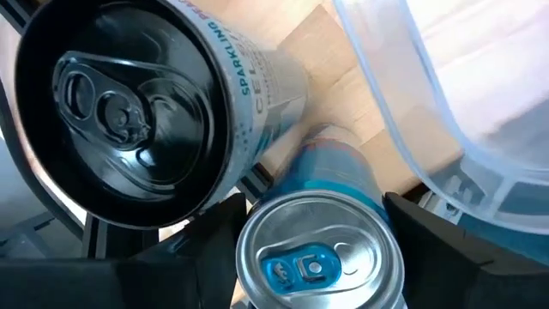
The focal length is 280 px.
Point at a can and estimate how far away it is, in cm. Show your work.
Position in the image: (319, 257)
Endpoints: (236, 250), (398, 248)
Size in pixels = √((398 - 236)² + (250 - 248)²) = 162 px
True size ≈ 4.4 cm
Depth = focal length · true size / size in pixels = 280 · 4.4 / 162 = 7.6 cm
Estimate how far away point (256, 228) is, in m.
0.079
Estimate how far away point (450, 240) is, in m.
0.065
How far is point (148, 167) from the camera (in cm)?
7.5
